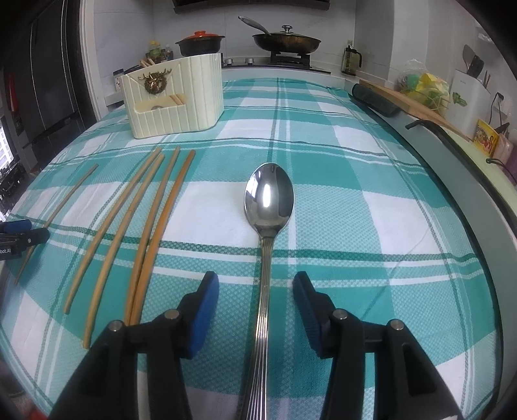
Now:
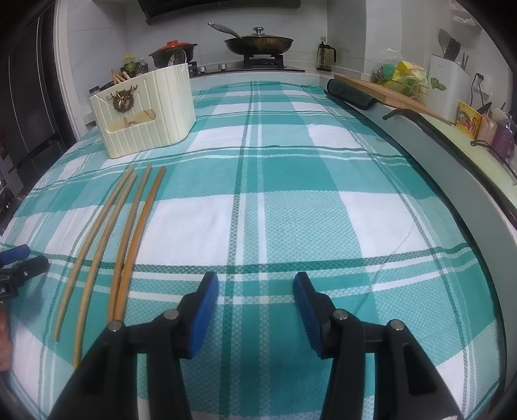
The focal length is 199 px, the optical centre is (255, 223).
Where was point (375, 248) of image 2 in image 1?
[394, 247]
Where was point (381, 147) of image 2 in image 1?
[402, 155]
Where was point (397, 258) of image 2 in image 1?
[412, 258]
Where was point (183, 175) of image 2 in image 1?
[213, 160]
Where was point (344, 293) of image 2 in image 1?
[364, 284]
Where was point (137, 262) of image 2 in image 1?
[164, 238]
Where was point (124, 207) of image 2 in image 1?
[151, 185]
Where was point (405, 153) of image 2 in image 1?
[424, 163]
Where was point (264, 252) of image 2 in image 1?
[294, 239]
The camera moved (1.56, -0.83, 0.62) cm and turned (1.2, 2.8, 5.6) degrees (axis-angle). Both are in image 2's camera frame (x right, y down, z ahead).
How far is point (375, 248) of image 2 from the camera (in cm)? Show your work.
In image 1: (394, 247)
Lens distortion: too large to triangulate
Depth by eye: about 13.2 cm
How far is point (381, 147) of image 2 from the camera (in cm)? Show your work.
In image 1: (402, 155)
Lens distortion: too large to triangulate
Depth by eye: about 25.2 cm
